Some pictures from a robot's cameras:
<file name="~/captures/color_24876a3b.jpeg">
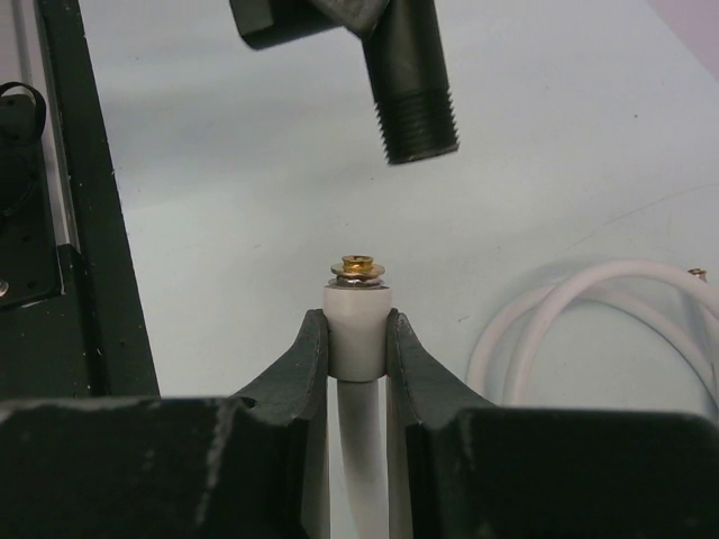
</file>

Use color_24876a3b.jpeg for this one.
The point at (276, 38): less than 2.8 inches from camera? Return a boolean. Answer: false
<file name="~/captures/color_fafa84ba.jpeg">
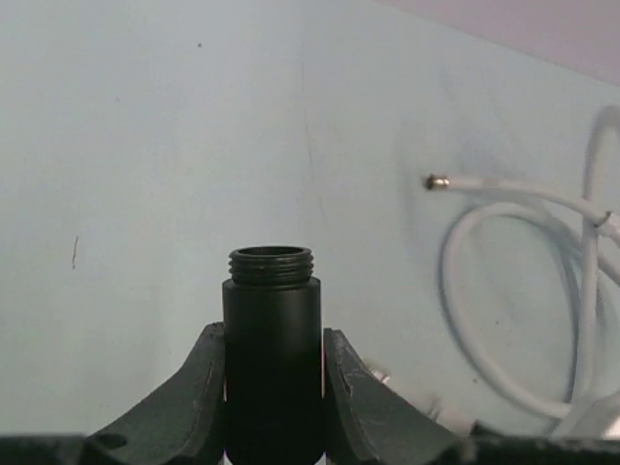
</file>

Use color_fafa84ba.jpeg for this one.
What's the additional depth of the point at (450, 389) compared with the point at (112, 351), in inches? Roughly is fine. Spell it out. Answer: four inches
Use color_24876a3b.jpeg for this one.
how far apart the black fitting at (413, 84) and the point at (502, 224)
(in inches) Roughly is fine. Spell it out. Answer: thirteen inches
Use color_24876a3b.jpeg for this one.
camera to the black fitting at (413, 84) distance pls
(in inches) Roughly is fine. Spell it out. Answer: four inches
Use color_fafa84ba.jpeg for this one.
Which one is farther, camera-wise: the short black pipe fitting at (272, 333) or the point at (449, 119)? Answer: the point at (449, 119)
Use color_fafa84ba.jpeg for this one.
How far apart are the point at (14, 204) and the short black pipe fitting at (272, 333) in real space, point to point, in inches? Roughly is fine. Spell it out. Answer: twelve inches
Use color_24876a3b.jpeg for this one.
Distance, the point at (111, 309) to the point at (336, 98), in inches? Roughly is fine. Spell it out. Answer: eleven inches
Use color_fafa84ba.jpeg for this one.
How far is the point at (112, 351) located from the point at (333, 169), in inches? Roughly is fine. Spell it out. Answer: ten inches
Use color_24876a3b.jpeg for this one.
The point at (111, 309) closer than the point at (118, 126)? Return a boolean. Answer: true
